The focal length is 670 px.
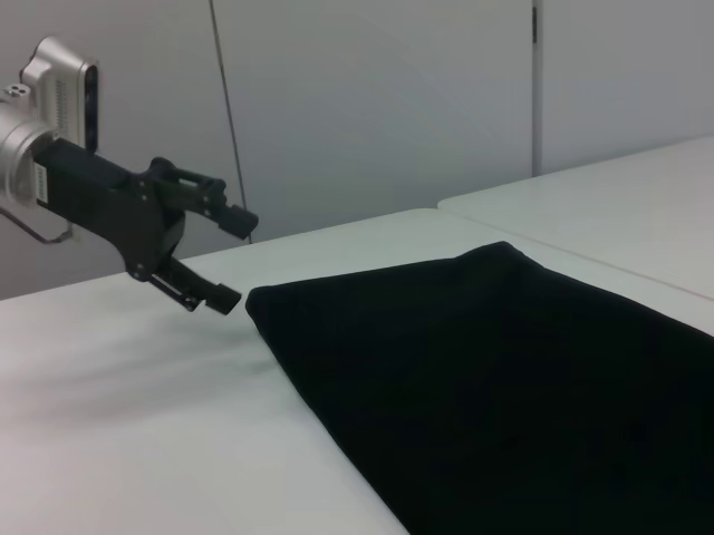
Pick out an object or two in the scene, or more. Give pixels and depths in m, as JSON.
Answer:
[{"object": "shirt", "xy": [501, 378], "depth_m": 0.421}]

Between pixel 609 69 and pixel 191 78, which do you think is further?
pixel 609 69

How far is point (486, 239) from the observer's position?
0.686 meters

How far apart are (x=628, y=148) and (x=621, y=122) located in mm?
43

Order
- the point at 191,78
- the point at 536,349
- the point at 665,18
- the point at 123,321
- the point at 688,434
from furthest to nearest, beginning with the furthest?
the point at 665,18 → the point at 191,78 → the point at 123,321 → the point at 536,349 → the point at 688,434

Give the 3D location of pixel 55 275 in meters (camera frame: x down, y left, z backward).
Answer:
(0.008, 0.376, -0.831)

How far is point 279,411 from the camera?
41.2 centimetres

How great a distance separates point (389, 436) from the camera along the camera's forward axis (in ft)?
1.226

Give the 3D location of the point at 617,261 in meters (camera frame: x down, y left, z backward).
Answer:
(-0.007, -0.220, -0.589)

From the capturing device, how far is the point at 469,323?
49.5cm

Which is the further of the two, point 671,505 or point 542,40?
point 542,40

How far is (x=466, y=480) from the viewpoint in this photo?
331 millimetres

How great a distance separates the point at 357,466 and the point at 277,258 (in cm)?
37.1

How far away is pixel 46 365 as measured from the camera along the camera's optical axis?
0.509m

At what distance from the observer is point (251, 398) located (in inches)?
16.91

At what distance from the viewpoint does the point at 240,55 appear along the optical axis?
2.643 feet

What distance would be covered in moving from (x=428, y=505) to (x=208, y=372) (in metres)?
0.209

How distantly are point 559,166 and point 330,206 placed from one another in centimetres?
33.6
